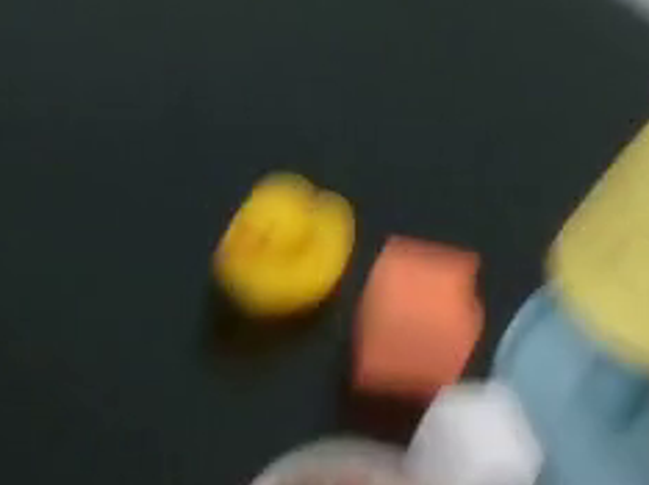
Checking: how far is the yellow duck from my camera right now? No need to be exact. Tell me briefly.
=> From the lens, the yellow duck is about 582 millimeters away.
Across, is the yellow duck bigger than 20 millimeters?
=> yes
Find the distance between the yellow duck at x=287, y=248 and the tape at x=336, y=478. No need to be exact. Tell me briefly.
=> The yellow duck at x=287, y=248 and the tape at x=336, y=478 are 93 millimeters apart.
